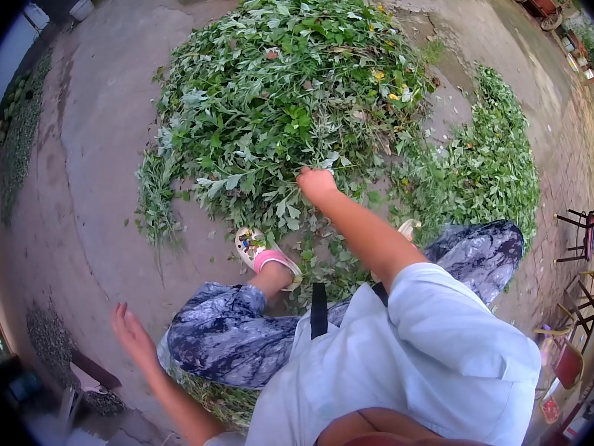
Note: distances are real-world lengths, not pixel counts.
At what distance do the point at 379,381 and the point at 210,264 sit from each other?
701 mm

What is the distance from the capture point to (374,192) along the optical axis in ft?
2.427

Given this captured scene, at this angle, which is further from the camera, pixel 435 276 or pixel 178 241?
pixel 178 241

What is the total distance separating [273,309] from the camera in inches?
29.70

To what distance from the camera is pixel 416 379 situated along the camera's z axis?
0.140 metres

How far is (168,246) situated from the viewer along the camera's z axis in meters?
0.734

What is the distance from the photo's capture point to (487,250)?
327 millimetres

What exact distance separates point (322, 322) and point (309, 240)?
384mm

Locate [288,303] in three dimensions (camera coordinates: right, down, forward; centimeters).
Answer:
(-3.0, 27.9, 75.4)

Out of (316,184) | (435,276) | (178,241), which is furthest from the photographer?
(178,241)

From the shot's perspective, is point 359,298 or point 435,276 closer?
point 435,276

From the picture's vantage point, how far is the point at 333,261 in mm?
751

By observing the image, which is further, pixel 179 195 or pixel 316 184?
pixel 179 195

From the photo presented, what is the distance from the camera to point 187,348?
304 millimetres

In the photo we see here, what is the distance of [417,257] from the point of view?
0.296 m

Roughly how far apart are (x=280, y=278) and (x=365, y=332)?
437 millimetres

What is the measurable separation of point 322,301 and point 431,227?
0.470 metres

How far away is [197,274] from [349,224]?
62.2cm

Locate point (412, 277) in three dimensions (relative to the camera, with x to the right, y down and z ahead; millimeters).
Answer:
(140, 67, 248)

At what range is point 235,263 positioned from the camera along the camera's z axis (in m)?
0.759

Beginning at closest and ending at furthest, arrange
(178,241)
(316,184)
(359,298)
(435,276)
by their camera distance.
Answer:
(435,276) → (359,298) → (316,184) → (178,241)

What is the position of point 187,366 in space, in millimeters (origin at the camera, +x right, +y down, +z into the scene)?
(-192, 248, 303)

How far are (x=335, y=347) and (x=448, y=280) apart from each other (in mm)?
157
